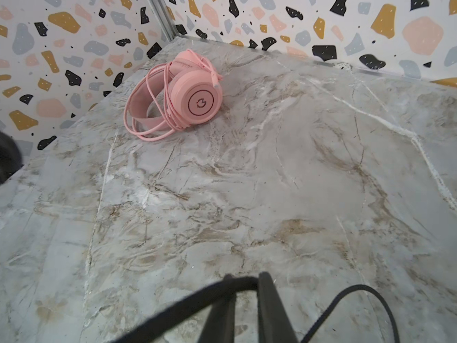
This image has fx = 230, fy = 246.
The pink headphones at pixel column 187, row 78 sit 36.5 cm from the gripper's fingertips.
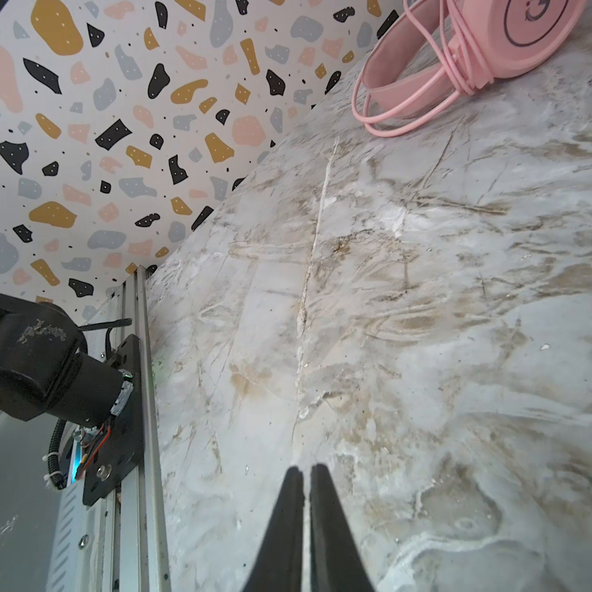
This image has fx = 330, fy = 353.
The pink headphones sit 34.8 cm from the gripper's fingertips.
